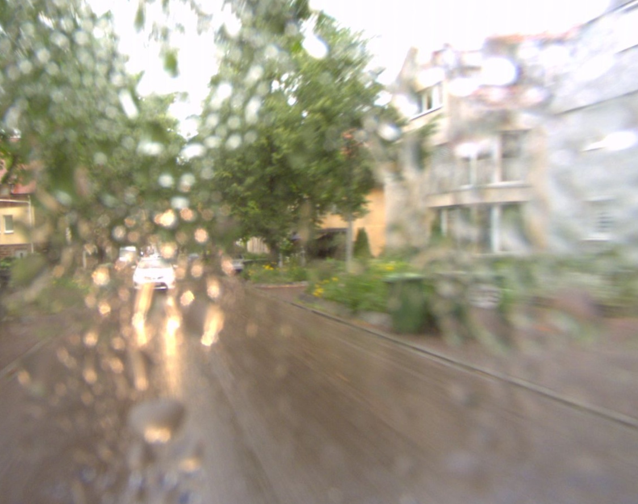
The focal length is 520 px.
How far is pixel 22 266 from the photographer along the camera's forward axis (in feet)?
87.4

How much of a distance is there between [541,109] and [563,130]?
3961mm

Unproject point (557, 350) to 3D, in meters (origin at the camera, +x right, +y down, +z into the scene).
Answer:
(3.29, 1.50, 9.28)

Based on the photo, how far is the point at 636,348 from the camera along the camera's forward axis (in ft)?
31.8

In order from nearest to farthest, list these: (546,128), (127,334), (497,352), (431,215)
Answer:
(497,352)
(127,334)
(546,128)
(431,215)

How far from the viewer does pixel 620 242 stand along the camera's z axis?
17489 millimetres

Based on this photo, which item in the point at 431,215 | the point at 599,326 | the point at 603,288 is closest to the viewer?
the point at 599,326

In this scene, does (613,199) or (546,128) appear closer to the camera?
(613,199)

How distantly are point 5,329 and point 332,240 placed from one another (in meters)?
27.4

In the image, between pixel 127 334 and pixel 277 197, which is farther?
pixel 277 197

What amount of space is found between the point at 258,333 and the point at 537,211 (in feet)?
52.6

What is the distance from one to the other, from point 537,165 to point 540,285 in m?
10.8

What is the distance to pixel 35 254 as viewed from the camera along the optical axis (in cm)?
2811

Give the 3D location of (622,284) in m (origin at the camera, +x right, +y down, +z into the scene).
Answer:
(6.29, 0.76, 14.34)

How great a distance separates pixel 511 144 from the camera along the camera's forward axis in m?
29.2

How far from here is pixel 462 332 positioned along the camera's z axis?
9616 mm

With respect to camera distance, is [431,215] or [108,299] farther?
[431,215]

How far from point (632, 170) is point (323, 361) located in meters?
12.3

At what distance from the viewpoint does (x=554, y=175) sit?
19.7 meters

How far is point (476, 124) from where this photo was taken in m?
23.4

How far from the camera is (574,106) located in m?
18.7

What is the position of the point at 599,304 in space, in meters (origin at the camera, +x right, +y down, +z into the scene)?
(5.08, 1.06, 12.45)

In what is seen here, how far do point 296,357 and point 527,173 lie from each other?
694 inches
